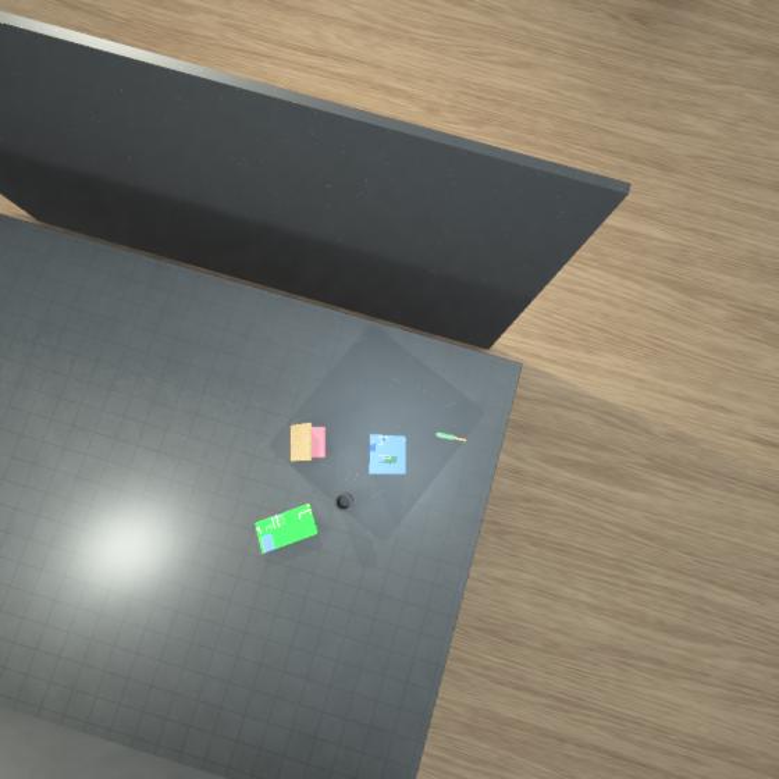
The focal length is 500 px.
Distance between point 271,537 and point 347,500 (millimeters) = 186
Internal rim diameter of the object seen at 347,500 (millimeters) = 30
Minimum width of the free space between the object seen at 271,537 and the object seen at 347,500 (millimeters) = 64
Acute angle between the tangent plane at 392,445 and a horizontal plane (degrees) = 41
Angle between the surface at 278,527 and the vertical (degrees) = 76
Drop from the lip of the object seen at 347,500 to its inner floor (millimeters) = 61
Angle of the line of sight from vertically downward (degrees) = 9
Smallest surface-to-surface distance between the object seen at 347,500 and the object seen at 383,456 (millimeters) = 64
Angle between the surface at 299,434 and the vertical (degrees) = 41
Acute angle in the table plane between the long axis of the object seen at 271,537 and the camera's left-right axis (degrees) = 20
